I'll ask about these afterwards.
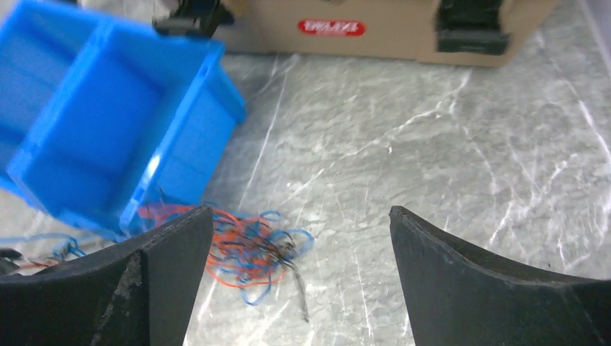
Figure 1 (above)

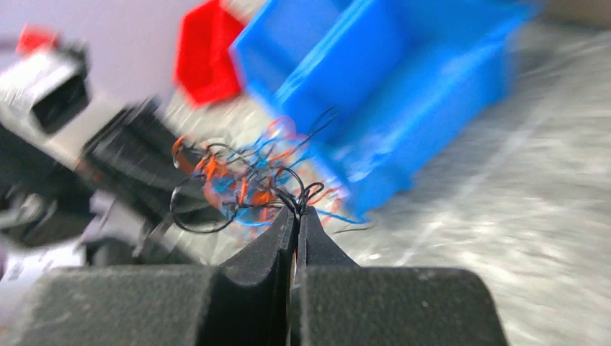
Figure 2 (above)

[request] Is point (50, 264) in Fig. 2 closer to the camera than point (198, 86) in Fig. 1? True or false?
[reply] false
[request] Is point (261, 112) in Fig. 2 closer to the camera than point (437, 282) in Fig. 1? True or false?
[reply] false
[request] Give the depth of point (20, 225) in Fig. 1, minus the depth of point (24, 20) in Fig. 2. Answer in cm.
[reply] -11.4 centimeters
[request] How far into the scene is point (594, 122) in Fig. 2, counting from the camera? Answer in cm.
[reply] 29.4 centimeters
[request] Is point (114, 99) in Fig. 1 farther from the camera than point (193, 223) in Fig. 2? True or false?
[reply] true
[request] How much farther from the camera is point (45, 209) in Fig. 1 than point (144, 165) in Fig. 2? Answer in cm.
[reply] 11.8 centimeters
